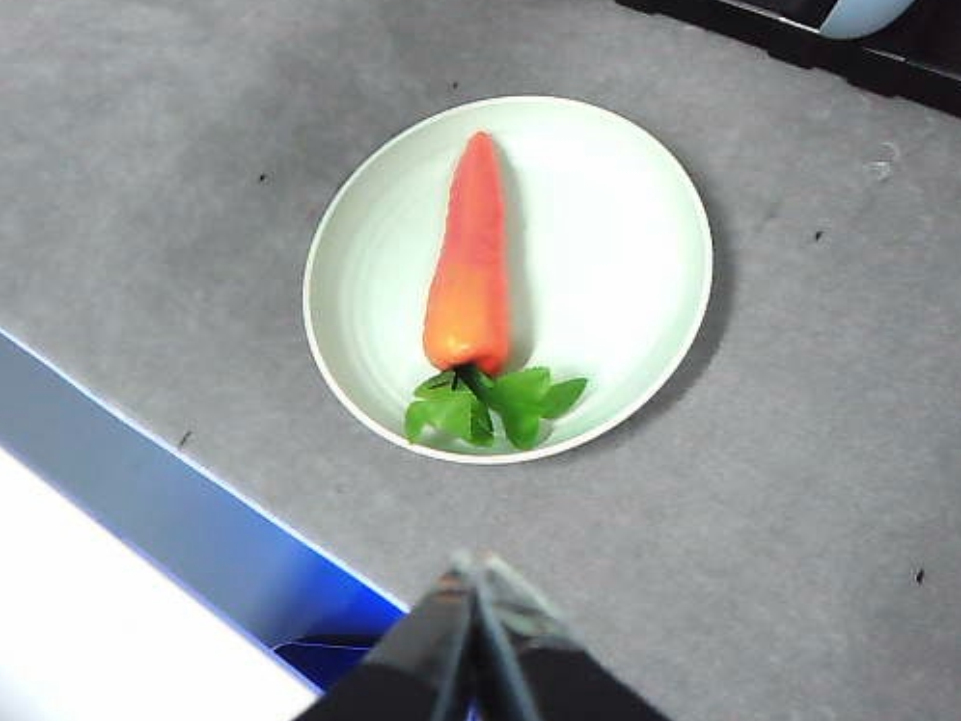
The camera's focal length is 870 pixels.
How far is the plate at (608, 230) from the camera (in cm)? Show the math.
True size ≈ 19.4 cm
Edges: (305, 280), (711, 280)
Size in pixels = 711 - 305 = 406 px
Depth = focal length × true size / size in pixels = 870 × 19.4 / 406 = 41.6 cm
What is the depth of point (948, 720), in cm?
33.7
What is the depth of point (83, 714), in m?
0.394
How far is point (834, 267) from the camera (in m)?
0.408
